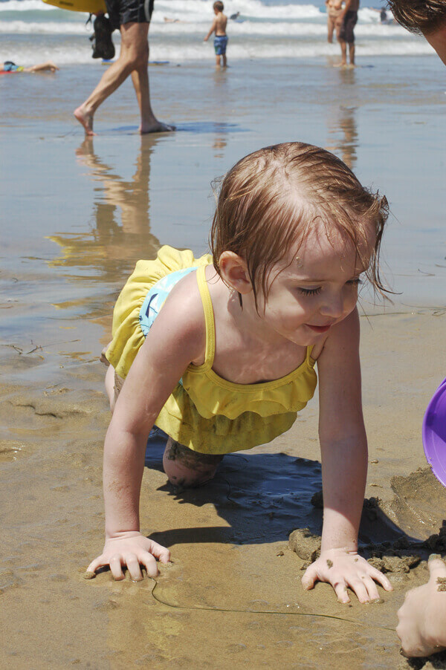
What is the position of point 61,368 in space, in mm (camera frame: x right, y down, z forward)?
(-639, 134, 3193)

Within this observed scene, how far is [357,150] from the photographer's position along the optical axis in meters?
6.96

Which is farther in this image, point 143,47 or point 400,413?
point 143,47

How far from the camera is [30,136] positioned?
812 cm

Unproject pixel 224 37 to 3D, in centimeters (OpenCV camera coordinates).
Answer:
(4, -720, 1953)

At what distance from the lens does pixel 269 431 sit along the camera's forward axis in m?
2.48

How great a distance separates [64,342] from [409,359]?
4.69 feet

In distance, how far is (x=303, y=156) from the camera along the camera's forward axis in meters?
1.97

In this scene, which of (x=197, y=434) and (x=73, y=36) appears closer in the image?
(x=197, y=434)

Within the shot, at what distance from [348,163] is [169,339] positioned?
4.61 meters

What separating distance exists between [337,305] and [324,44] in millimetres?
26607

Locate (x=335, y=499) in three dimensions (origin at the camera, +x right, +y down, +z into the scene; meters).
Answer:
(0.29, 0.43, 2.11)

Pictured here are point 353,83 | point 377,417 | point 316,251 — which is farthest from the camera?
point 353,83

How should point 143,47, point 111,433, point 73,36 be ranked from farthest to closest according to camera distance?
point 73,36, point 143,47, point 111,433

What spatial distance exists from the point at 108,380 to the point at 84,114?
558 centimetres

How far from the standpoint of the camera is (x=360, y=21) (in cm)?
4288

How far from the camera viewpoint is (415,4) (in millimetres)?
2062

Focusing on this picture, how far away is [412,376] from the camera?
3.07 m

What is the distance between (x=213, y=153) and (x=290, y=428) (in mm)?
4709

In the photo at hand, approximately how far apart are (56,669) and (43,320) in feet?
7.25

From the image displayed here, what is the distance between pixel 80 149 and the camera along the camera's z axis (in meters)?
7.47

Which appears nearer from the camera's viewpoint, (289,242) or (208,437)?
(289,242)

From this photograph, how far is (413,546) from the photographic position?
212cm
